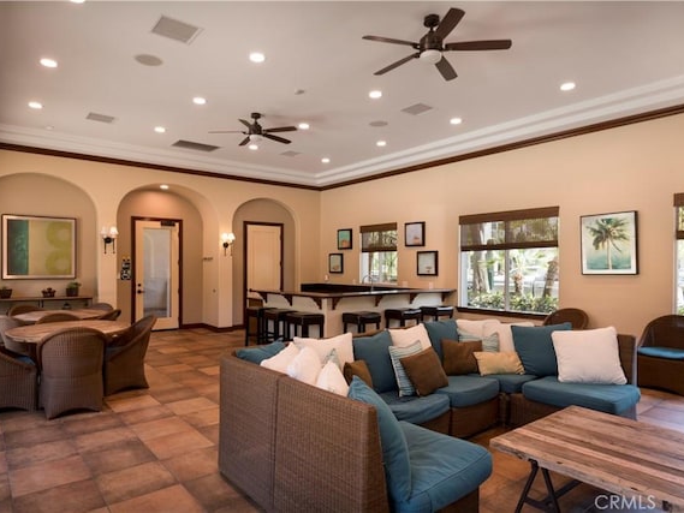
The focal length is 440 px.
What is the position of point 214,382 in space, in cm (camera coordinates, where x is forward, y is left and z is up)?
(555, 160, -158)

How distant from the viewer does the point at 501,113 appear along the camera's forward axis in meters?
6.36

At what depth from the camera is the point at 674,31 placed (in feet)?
13.6

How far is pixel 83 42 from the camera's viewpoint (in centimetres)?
418

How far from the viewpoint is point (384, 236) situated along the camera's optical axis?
372 inches

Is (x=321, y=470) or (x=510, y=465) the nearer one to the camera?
(x=321, y=470)

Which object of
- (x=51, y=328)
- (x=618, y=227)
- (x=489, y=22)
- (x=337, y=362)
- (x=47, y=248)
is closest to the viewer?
(x=337, y=362)

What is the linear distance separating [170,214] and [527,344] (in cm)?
781

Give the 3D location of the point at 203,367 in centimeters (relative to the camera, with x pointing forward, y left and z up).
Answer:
(638, 200, -160)

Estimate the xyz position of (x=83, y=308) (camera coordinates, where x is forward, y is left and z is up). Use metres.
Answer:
(7.69, 4.53, -0.90)

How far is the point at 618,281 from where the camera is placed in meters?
6.08

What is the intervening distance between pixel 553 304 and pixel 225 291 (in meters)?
6.28

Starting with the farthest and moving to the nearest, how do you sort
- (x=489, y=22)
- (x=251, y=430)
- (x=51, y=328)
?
(x=51, y=328), (x=489, y=22), (x=251, y=430)

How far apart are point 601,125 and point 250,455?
6176mm

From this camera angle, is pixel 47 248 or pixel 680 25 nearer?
pixel 680 25

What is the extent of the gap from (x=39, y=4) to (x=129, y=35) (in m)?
0.70

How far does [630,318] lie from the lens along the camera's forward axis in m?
5.98

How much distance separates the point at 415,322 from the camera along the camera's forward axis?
7496 mm

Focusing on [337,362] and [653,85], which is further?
[653,85]

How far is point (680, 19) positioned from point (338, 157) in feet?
19.3

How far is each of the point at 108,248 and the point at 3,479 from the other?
5.53 metres

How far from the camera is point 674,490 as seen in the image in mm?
2051

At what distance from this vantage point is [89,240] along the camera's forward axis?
8.13 meters
